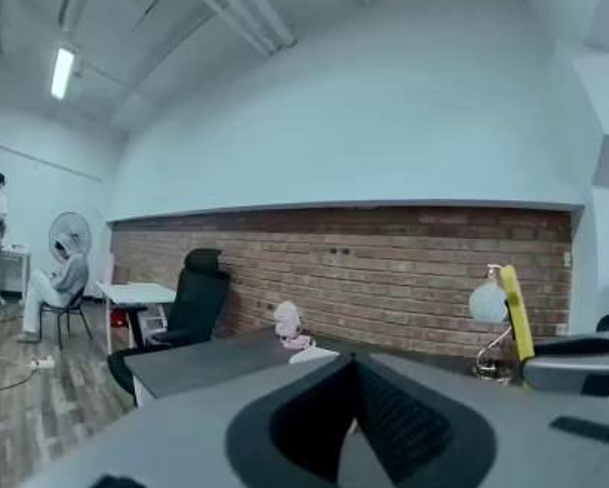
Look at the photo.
the spot at pixel column 184, row 199 camera distance:
1.84 m.
depth at the spot at pixel column 385, row 312:
0.95 m.
sensor-to-spot at pixel column 206, row 260 distance:
1.46 m.
Euclidean distance the spot at pixel column 540, row 238 to the spot at pixel column 385, row 312:
0.76 m.
the spot at pixel column 180, row 249 vs the spot at pixel column 350, row 40 depth delta:
0.86 m.
additional distance the spot at pixel column 168, row 223 beyond the spot at pixel column 540, row 238:
1.66 m.
